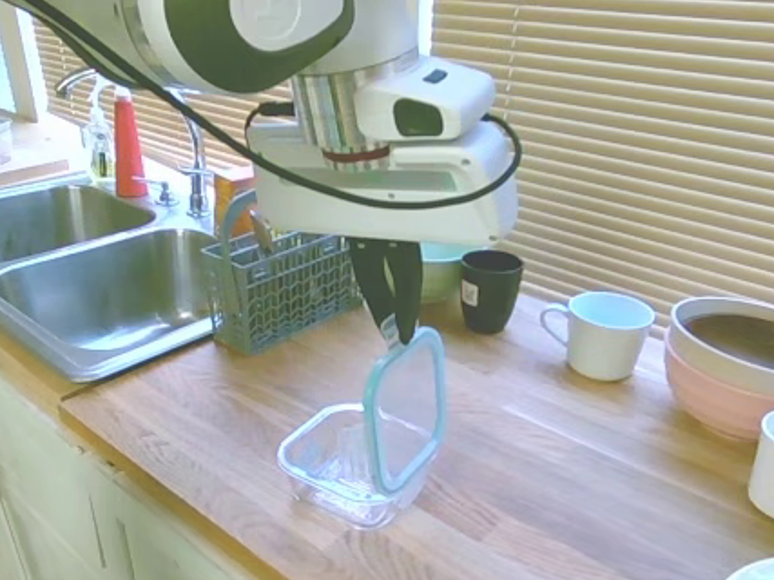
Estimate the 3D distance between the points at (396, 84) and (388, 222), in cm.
10.0
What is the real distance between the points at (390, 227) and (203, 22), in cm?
20.1
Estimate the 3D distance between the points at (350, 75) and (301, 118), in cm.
5.2
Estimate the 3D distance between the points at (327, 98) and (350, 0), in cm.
6.5
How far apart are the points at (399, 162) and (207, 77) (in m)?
0.15
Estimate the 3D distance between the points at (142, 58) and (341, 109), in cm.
12.0
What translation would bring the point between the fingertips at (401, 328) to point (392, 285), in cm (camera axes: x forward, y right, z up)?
-3.7, -1.0, 3.2
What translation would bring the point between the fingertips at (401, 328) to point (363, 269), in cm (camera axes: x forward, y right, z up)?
-3.1, -3.2, 4.5
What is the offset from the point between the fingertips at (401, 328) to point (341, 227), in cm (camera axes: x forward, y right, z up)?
-5.3, -4.8, 7.3
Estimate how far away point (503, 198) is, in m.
0.46
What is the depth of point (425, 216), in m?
0.49
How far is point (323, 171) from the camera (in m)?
0.51
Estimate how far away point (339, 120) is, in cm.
44.8
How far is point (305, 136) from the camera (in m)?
0.48
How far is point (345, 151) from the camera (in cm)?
48.1
